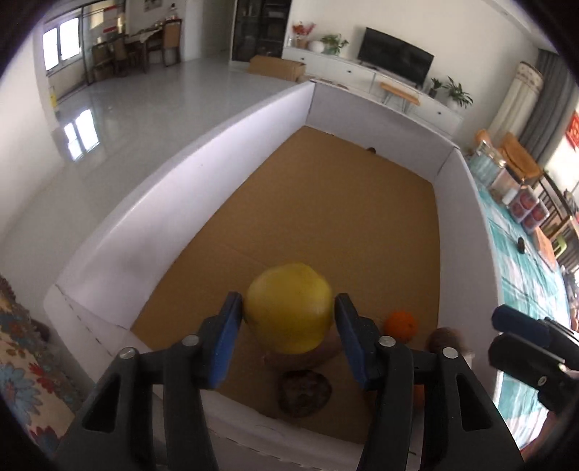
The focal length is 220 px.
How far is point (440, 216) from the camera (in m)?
0.301
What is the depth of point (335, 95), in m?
0.333
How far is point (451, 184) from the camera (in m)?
0.283
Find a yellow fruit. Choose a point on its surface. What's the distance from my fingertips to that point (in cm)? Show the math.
Where the fingertips would meet: at (286, 298), depth ≈ 13.1 cm
Yellow fruit: at (288, 301), depth ≈ 8.5 cm
Ahead = object depth − fingertip depth = 8.5 − 13.1 = -4.6 cm
Right of the fingertips ≈ 0.1 cm
Down from the fingertips ≈ -1.1 cm
Straight-line distance = √(ahead² + right² + down²) = √((-4.6)² + 0.1² + (-1.1)²) = 4.7 cm
